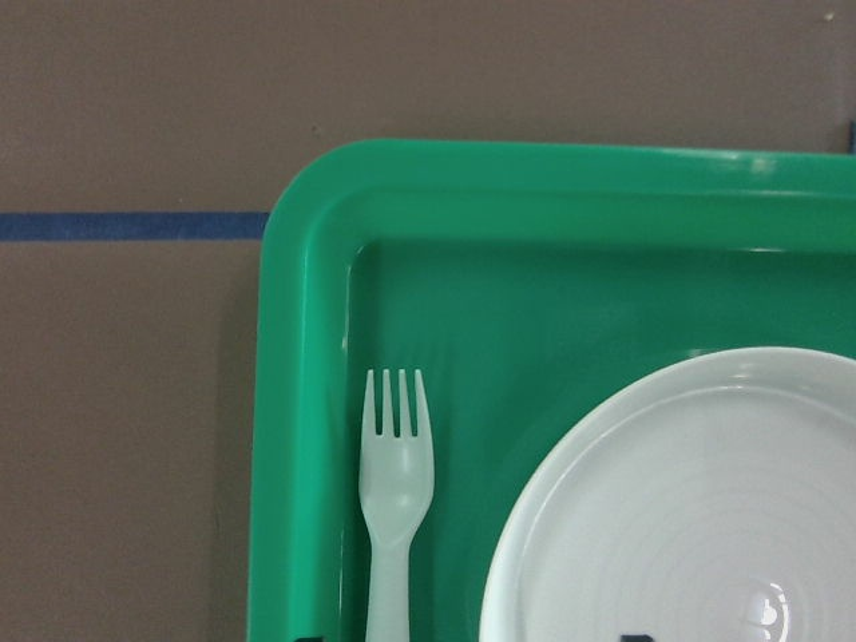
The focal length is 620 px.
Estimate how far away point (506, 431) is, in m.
0.215
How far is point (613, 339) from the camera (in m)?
0.218
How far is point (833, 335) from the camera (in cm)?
22.1
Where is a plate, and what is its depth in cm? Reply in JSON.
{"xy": [690, 514], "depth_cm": 21.2}
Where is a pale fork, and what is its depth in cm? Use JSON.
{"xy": [396, 462], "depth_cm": 20.6}
